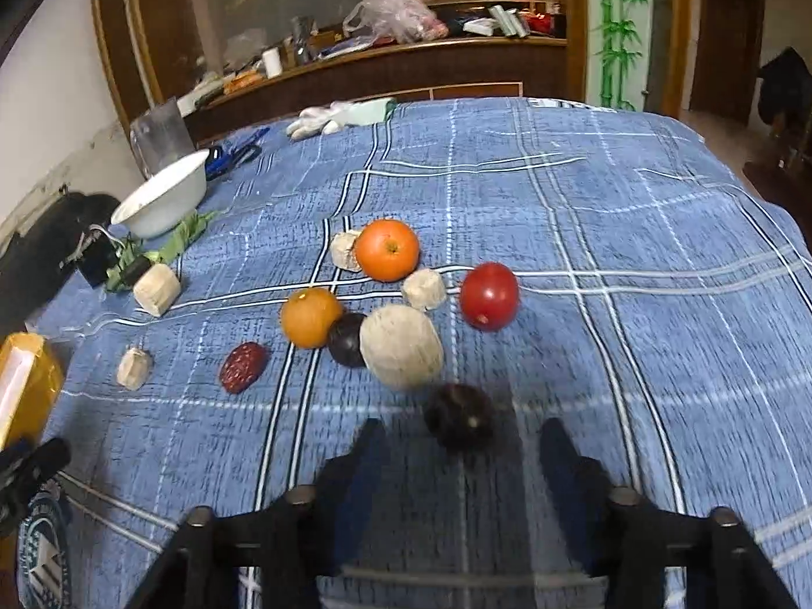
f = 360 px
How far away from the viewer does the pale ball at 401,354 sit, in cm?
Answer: The depth is 13.8 centimetres.
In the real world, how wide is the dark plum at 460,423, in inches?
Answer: 1.0 inches, roughly.
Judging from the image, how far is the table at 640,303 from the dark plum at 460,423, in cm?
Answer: Best guess: 12.1 centimetres.
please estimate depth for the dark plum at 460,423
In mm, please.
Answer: The depth is 126 millimetres.
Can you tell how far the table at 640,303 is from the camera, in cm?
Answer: Close to 17.7 centimetres.
